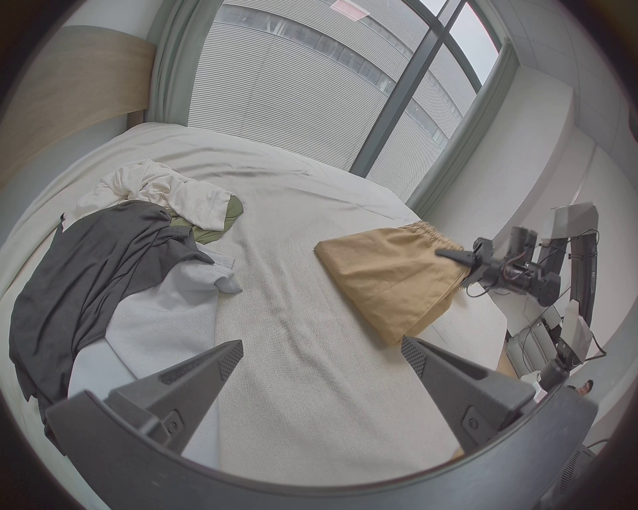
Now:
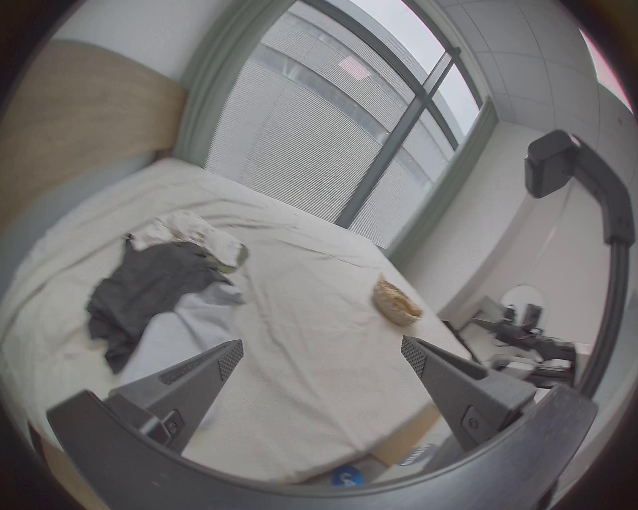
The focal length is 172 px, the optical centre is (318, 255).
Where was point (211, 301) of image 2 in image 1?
[174, 302]
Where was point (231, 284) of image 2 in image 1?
[211, 261]
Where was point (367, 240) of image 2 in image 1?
[390, 191]
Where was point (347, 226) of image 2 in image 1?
[364, 177]
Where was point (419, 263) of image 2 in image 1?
[445, 216]
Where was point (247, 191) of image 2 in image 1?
[239, 141]
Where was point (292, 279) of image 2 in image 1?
[314, 240]
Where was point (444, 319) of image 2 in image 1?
hidden
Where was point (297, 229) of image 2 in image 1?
[309, 176]
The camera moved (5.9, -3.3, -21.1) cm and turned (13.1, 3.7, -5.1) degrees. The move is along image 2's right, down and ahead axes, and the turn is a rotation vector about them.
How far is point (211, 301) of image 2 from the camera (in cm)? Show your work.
In image 1: (174, 302)
Lens distortion: too large to triangulate
Depth: about 34.6 cm
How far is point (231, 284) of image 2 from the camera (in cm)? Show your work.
In image 1: (211, 261)
Lens distortion: too large to triangulate
Depth: about 40.4 cm
